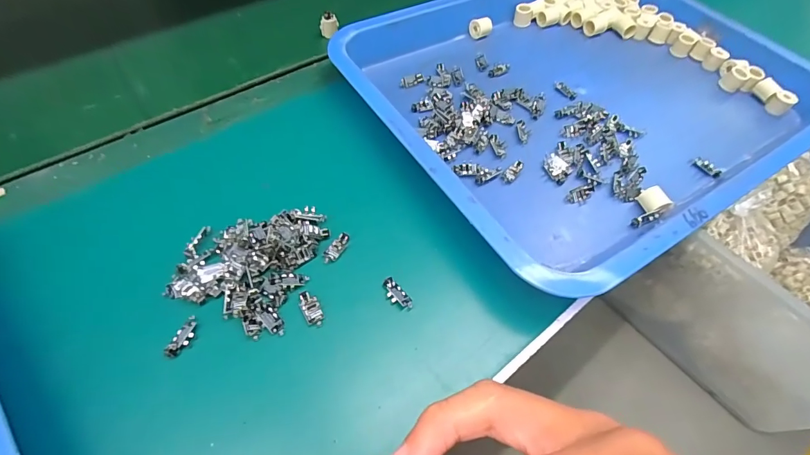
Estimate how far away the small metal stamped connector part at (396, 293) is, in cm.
29.2
